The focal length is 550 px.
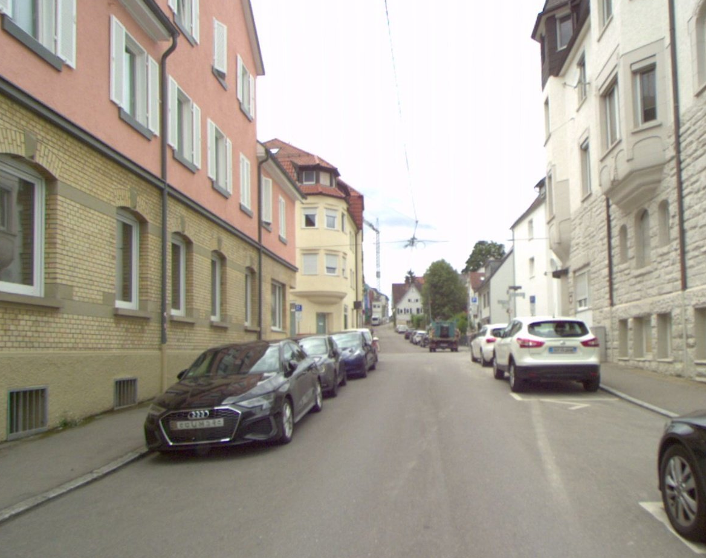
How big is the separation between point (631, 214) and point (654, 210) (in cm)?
145

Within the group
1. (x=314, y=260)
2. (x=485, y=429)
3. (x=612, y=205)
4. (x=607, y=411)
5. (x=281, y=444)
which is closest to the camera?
(x=281, y=444)

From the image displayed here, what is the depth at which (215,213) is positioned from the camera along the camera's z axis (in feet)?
52.5

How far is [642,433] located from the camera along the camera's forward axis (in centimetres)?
716

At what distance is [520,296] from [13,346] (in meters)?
38.2

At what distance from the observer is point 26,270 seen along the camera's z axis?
30.0 feet

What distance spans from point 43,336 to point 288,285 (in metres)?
14.7

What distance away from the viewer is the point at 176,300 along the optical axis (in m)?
14.3

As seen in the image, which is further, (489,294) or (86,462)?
(489,294)

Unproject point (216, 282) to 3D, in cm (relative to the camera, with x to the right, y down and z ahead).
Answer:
(-377, 14, 1657)

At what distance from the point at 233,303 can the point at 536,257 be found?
87.4 ft

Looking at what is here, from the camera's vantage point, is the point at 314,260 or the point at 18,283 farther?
the point at 314,260

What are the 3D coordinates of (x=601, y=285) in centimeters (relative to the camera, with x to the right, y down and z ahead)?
(810, 20, 1682)

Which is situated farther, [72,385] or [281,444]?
[72,385]

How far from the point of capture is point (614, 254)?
1570 cm

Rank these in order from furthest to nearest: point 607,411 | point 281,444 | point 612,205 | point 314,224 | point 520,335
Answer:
point 314,224
point 612,205
point 520,335
point 607,411
point 281,444

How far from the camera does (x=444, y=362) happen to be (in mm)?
20983

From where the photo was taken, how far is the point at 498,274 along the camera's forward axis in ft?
168

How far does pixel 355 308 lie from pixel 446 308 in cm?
3462

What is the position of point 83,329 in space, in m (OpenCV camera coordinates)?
(-4.43, 0.90, 9.91)

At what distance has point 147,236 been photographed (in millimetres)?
12265

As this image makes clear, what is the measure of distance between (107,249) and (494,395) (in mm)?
7934

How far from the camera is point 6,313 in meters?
8.24
